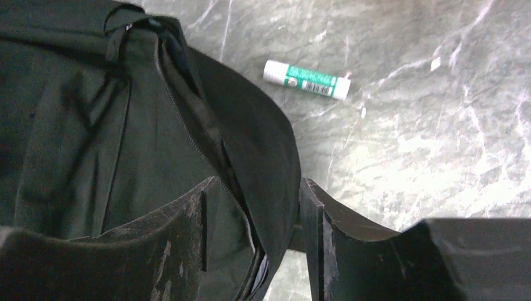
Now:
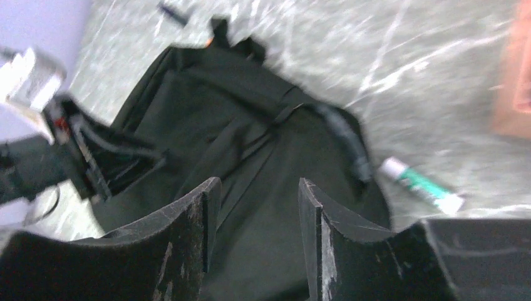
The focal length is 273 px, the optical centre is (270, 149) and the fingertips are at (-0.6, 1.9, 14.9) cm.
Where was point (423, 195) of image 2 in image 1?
[315, 89]
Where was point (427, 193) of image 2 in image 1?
[318, 86]
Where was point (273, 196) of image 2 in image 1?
[147, 153]
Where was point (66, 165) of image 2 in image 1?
out of view
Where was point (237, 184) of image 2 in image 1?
[101, 157]
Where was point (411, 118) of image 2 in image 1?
[276, 8]
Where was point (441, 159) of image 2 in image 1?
[320, 45]
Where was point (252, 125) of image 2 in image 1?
[82, 75]
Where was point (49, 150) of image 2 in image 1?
out of view
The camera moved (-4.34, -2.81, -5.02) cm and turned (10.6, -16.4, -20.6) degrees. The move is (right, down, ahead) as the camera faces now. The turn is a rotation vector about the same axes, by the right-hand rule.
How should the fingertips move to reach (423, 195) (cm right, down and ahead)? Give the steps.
Same point in image 1: (315, 89)
Lens distortion: small
Corrected for the turn = (315, 89) rotated by (-10.6, 16.4, 20.6) degrees = (410, 172)
Disparity in y = 172 - 195 = -23 px
Pixels from centre = 172 - 149 = 23 px
Depth = (focal length * move down - pixels from centre * move ahead) / disparity = (273 * (-2.81) - 23 * (-5.02)) / (-23) = (-767.13 - (-115.46)) / (-23) = -651.67 / (-23) = 28.3 cm
Right of the camera: about 16.1 cm
Down from the camera: about 4.8 cm
From the fingertips = (right, down, depth) - fingertips = (16.1, 4.8, 28.3) - (-0.6, 1.9, 14.9) = (16.7, 2.9, 13.4) cm
Between the fingers? no
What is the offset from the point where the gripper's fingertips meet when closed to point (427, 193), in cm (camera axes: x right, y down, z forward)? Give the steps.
Same point in image 1: (318, 86)
Lens distortion: small
Corrected for the turn = (318, 86) rotated by (-10.6, 16.4, 20.6) degrees = (414, 170)
Disparity in y = 170 - 193 = -23 px
Pixels from centre = 170 - 149 = 21 px
Depth = (focal length * move down - pixels from centre * move ahead) / disparity = (273 * (-2.81) - 21 * (-5.02)) / (-23) = (-767.13 - (-105.42)) / (-23) = -661.71 / (-23) = 28.8 cm
Right of the camera = (x - centre x) * depth / focal length = (427 - 270) * 28.8 / 273 = 16.6 cm
Down from the camera = (y - centre y) * depth / focal length = (193 - 149) * 28.8 / 273 = 4.6 cm
From the fingertips = (right, down, depth) - fingertips = (16.6, 4.6, 28.8) - (-0.6, 1.9, 14.9) = (17.2, 2.7, 13.9) cm
Between the fingers? no
